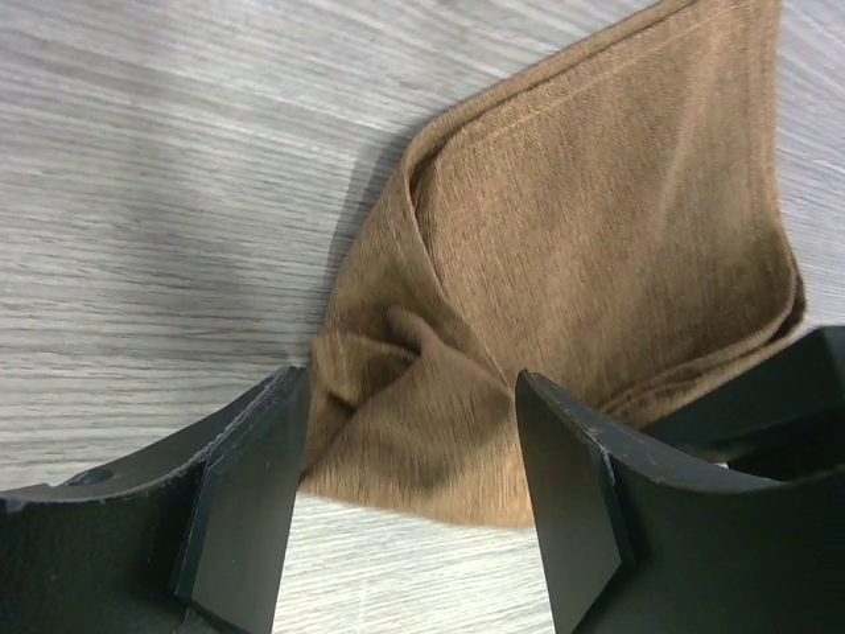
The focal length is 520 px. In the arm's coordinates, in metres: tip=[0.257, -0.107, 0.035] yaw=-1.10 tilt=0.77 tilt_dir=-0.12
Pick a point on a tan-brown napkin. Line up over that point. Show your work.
Tan-brown napkin: pixel (576, 230)
Going straight down, the gripper lands at: (391, 368)
Offset right in the image ≈ 0.083 m
Offset up in the image ≈ 0.039 m
Image right, in the arm's axes = (cos(yaw), sin(yaw)) = (cos(-1.10), sin(-1.10)) = (0.454, -0.891)
Image up, in the arm's axes = (-sin(yaw), cos(yaw)) = (0.891, 0.454)
Move = offset right · image right + offset up · image up = 0.083 · (0.454, -0.891) + 0.039 · (0.891, 0.454) = (0.072, -0.056) m
Goal = tip + move = (0.257, -0.107) + (0.072, -0.056) = (0.329, -0.163) m
Length of the move = √(0.072² + (-0.056)²) = 0.091 m
Already lined up (within 0.02 m)? 0.091 ≥ 0.02, so no
